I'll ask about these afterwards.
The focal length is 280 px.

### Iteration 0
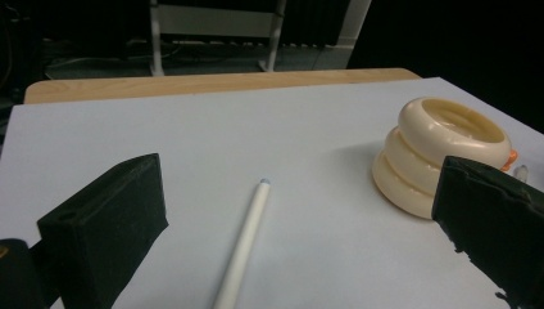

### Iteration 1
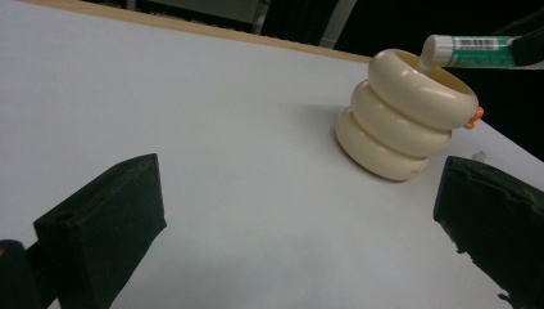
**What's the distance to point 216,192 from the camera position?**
about 19.0 cm

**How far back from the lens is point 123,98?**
about 22.9 cm

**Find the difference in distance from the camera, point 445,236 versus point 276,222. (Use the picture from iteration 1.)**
about 5.4 cm

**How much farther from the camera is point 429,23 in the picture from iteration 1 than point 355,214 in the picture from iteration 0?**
75.4 cm

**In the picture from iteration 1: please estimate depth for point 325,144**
about 28.6 cm

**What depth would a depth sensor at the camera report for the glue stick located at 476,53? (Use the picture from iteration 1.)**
about 23.0 cm

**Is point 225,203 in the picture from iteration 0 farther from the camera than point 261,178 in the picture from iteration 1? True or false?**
true

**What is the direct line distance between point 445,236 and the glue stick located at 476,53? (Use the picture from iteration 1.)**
about 15.7 cm

